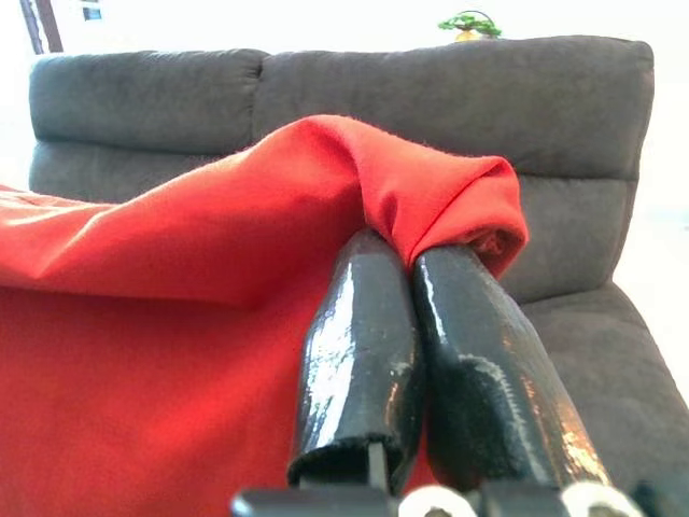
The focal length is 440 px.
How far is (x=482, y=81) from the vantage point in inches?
25.79

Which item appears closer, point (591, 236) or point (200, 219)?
point (200, 219)

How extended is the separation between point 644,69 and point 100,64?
101.9cm

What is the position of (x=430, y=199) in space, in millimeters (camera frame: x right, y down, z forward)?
(14, -8, 71)

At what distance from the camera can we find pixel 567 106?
0.63 m

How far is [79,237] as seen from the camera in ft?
0.30

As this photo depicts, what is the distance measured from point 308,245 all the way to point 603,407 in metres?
0.49

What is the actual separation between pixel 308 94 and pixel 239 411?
2.463ft

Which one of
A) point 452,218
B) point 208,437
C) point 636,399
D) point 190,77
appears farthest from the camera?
point 190,77

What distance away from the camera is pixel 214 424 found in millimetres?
93

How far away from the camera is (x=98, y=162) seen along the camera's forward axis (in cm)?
98.5

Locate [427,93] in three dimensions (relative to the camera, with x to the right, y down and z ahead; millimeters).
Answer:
(132, -244, 683)

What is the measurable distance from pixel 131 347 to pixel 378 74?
2.279 feet

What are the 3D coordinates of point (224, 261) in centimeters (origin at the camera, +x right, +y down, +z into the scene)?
(-2.5, 0.3, 9.1)

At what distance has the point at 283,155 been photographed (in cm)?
8.8

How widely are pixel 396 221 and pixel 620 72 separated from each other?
70.9 cm

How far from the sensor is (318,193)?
0.09 meters

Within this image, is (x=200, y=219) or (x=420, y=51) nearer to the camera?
(x=200, y=219)

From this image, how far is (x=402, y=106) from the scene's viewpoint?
2.304ft

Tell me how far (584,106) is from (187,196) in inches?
26.95

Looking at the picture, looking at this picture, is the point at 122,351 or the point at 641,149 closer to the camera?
the point at 122,351

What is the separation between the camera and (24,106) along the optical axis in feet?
3.45

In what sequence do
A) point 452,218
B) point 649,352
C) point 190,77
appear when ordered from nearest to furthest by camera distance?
point 452,218
point 649,352
point 190,77
